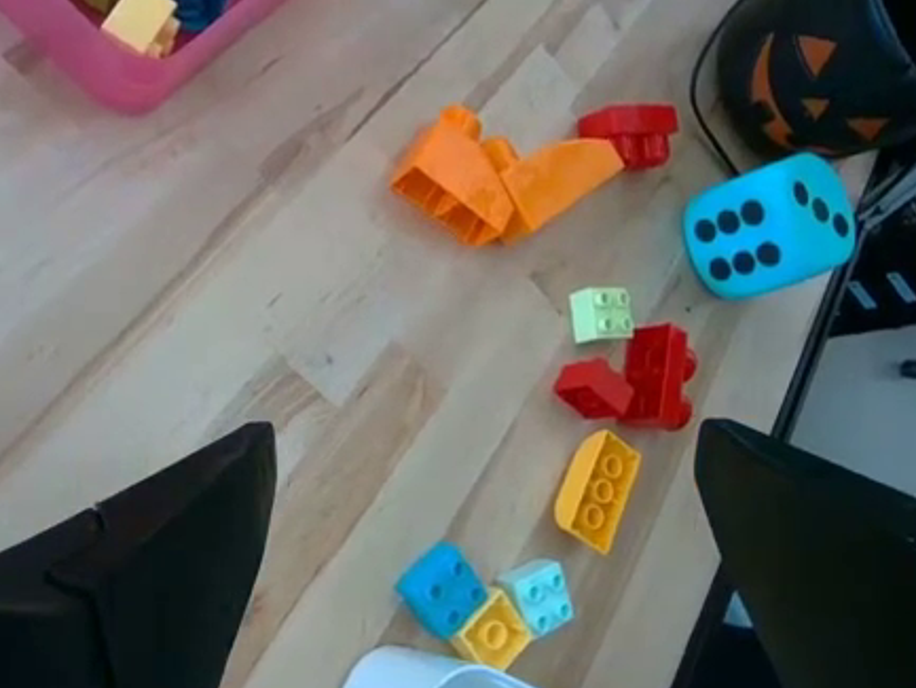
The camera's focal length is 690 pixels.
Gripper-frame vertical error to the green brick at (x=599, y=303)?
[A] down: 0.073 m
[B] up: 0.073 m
[A] down: 0.073 m
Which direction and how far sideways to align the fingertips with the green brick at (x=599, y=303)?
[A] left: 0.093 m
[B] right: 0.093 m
[B] right: 0.093 m
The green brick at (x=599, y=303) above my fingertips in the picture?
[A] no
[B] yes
[B] yes
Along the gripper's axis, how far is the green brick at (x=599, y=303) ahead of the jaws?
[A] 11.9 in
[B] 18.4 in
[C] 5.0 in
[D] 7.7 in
[A] 11.9 in
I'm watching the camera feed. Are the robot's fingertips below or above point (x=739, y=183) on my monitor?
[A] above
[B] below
[B] below
